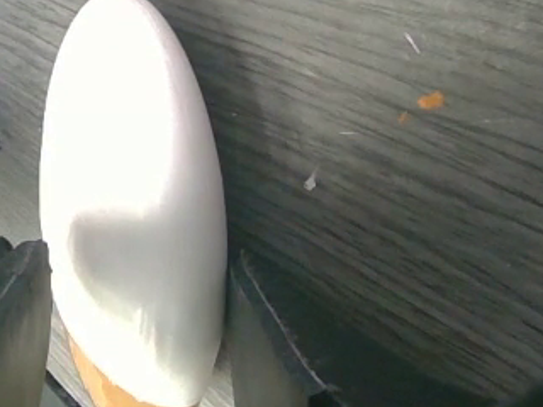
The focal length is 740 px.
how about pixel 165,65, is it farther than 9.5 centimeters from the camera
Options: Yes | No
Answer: Yes
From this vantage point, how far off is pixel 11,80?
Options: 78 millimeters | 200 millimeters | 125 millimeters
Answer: 200 millimeters
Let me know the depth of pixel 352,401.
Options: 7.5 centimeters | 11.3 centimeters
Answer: 7.5 centimeters
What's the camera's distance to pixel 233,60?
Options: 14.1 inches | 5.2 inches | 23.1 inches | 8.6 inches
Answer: 5.2 inches
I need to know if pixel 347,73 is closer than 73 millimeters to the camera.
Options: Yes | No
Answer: No
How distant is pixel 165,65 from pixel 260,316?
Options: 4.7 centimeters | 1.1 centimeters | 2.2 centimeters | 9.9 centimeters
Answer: 4.7 centimeters
